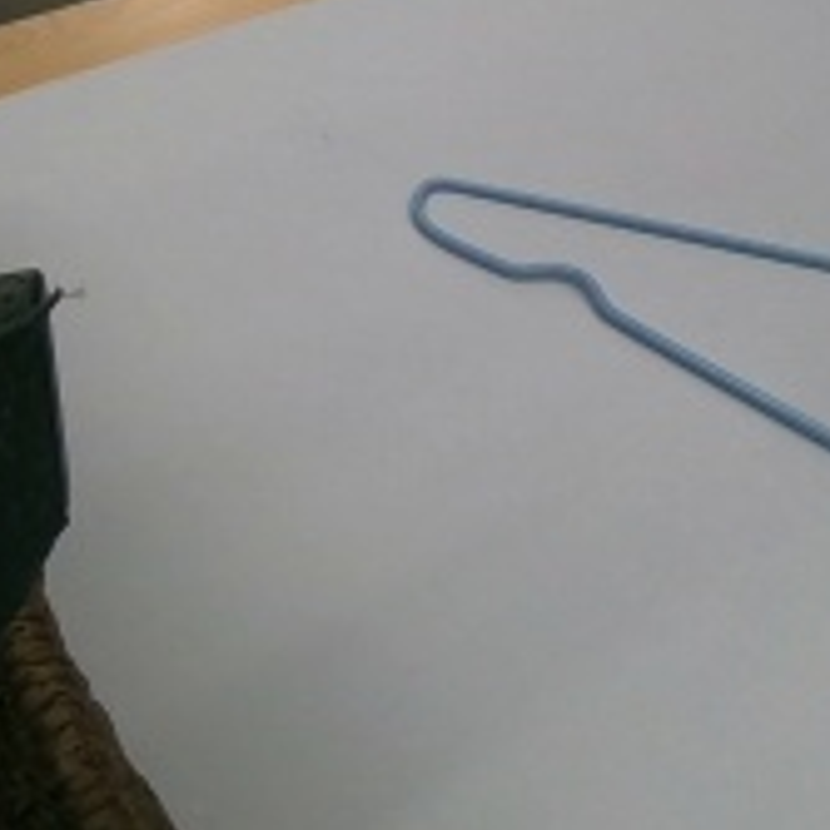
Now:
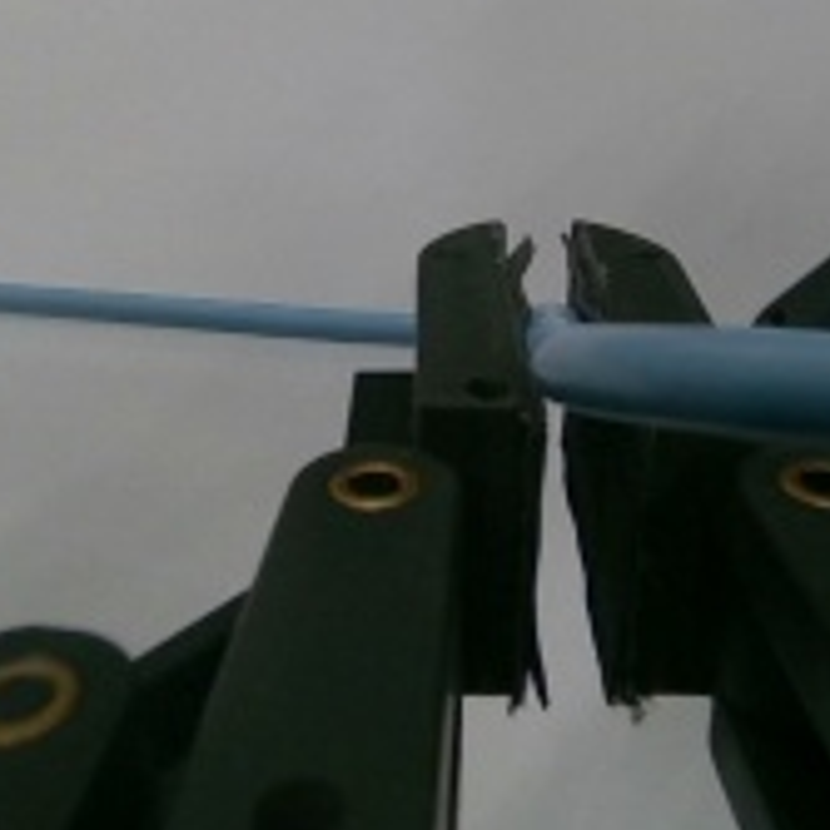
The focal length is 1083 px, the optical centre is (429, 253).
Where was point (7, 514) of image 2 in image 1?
[734, 379]
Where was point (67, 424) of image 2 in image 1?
[757, 338]
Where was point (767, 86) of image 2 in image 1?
out of view
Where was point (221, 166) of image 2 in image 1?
[816, 203]
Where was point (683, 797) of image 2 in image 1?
out of view
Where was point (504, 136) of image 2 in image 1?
out of view
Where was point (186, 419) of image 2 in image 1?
out of view
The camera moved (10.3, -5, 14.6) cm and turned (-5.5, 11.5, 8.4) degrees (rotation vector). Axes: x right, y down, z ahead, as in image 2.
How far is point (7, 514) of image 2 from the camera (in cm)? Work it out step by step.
Same point in image 1: (734, 379)
Lens distortion: small
Without the rotation = (734, 379) rotated by (5.5, -11.5, -8.4) degrees = (516, 243)
Disparity in x = 516 - 7 = 509 px
Pixels from centre = 516 - 429 = 87 px
Depth = (focal length * move right - pixels from centre * move ahead) / disparity = (1083 * 10.3 - 87 * 14.6) / 509 = (11154.9 - 1270.2) / 509 = 9884.7 / 509 = 19.4 cm
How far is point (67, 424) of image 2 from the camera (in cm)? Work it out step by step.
Same point in image 1: (757, 338)
Lens distortion: small
Without the rotation = (757, 338) rotated by (5.5, -11.5, -8.4) degrees = (532, 201)
Disparity in x = 532 - 67 = 465 px
Pixels from centre = 532 - 429 = 103 px
Depth = (focal length * move right - pixels from centre * move ahead) / disparity = (1083 * 10.3 - 103 * 14.6) / 465 = (11154.9 - 1503.8) / 465 = 9651.1 / 465 = 20.8 cm
